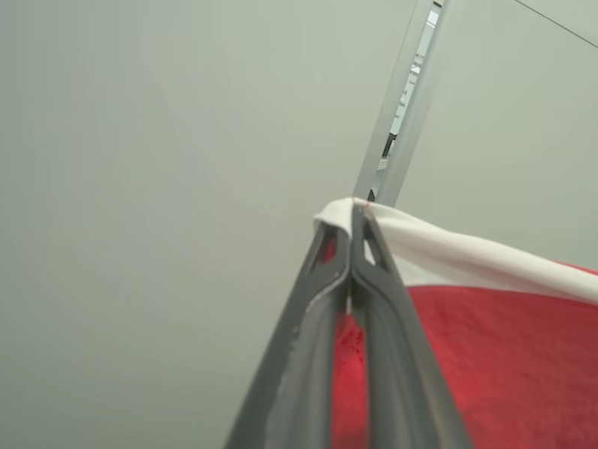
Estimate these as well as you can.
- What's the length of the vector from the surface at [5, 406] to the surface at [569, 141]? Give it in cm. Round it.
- roughly 103 centimetres
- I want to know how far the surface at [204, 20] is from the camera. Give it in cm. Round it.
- roughly 49 centimetres
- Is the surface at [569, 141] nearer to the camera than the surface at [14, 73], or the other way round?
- the surface at [14, 73]
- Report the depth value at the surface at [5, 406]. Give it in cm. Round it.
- roughly 58 centimetres
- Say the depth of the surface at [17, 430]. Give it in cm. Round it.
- roughly 59 centimetres
